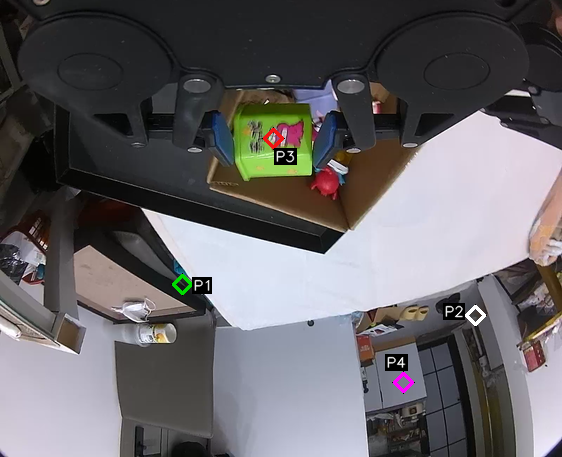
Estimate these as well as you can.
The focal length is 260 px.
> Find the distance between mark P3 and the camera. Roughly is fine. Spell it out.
Thirteen centimetres
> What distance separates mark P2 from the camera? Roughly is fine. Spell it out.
Two hundred nineteen centimetres
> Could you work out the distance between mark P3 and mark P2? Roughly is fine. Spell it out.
Three hundred twenty-eight centimetres
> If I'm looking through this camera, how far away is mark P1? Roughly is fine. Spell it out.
Fifty-six centimetres
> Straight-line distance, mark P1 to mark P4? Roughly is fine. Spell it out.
Two hundred fifty-one centimetres
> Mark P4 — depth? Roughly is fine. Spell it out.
Two hundred centimetres
